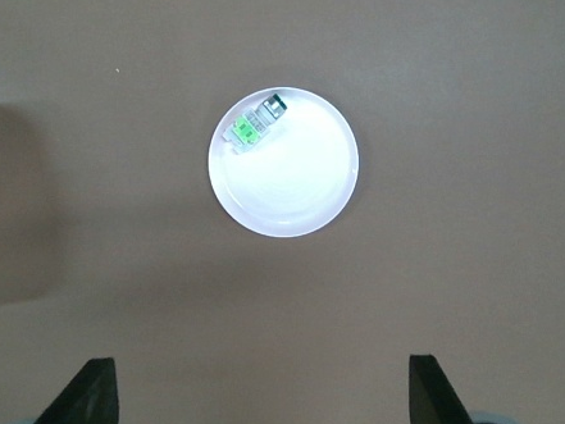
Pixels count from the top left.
Estimate depth: the spot at [328, 360]. Measure in cm. Answer in JSON. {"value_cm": 66.5}
what is distance of the spot at [546, 349] to the camera
Measure in cm. Answer in JSON. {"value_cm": 64.7}
I want to know how far the spot at [550, 381] is from the spot at [413, 328]. Measure in cm. Answer in JSON. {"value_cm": 19.7}
